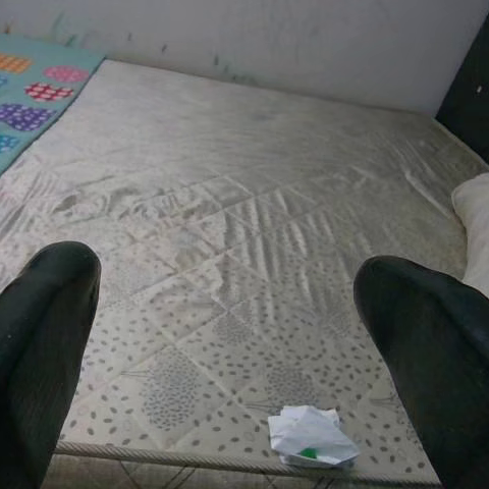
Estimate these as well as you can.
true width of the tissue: 3.2 in.
